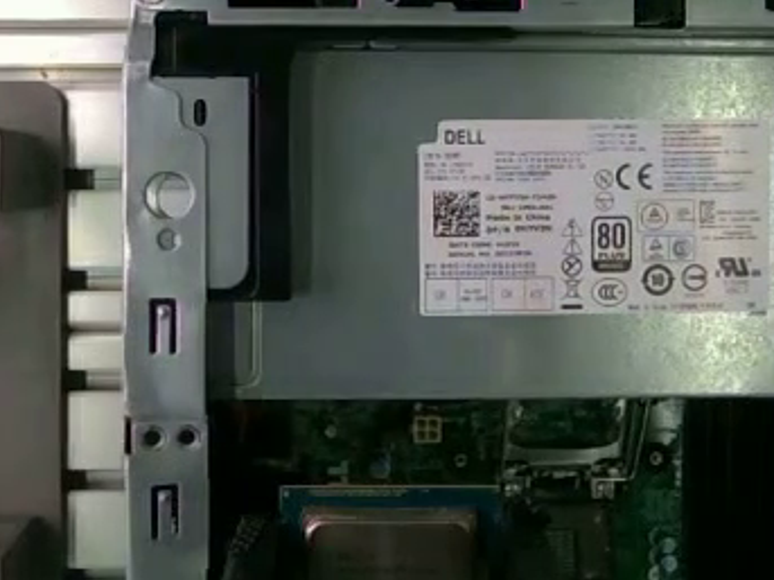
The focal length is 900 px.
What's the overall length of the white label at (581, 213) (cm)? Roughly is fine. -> 8
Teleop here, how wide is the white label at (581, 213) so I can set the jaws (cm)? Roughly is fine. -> 4
